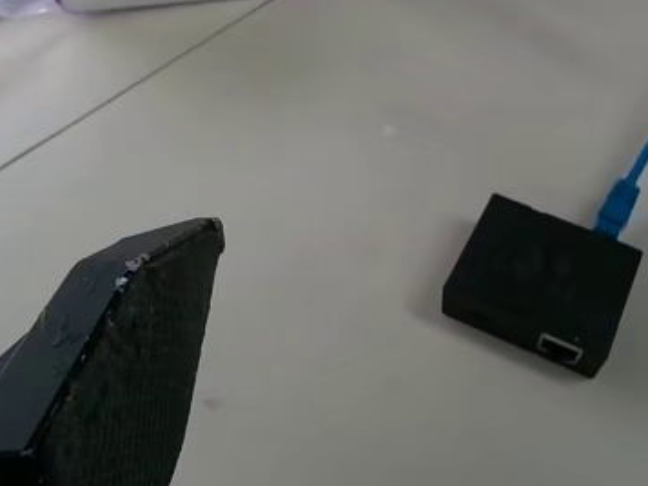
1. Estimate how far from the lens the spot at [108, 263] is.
The depth is 3.2 in.
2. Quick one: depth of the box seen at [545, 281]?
The camera is 9.0 in from the box seen at [545, 281].
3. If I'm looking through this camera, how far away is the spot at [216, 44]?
Somewhere near 12.7 in.
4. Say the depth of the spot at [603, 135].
10.7 in.
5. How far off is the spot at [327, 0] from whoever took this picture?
13.2 in, roughly.
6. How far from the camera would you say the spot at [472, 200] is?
10.2 in from the camera.
